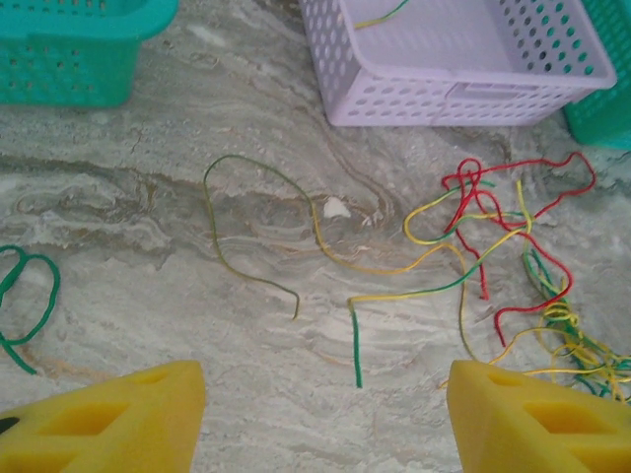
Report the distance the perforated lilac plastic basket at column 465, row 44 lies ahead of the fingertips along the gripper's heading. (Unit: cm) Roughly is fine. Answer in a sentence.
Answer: The remaining forward travel before the fingers are even with the perforated lilac plastic basket at column 465, row 44 is 39cm.
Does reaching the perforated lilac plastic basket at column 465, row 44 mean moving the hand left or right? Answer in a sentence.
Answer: To line up with the perforated lilac plastic basket at column 465, row 44, the gripper must shift right.
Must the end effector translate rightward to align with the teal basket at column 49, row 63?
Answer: nope
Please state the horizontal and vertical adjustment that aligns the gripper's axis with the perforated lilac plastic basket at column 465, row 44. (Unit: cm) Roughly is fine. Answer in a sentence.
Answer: The alignment correction needed for the perforated lilac plastic basket at column 465, row 44 in gripper coordinates is 15cm right and 8cm up.
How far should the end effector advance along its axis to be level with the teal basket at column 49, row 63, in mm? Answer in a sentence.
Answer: Projected onto the approach axis, the distance from the fingertips to the teal basket at column 49, row 63 comes to 154mm.
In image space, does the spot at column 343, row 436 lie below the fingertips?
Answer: Yep.
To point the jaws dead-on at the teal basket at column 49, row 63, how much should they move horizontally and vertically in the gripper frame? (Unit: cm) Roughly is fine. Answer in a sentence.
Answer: In the gripper's frame, pointing the fingers straight at the teal basket at column 49, row 63 calls for a shift of 15cm left and 7cm up.
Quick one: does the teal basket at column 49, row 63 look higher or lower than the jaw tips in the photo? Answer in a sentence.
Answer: The teal basket at column 49, row 63 is higher in the photo.
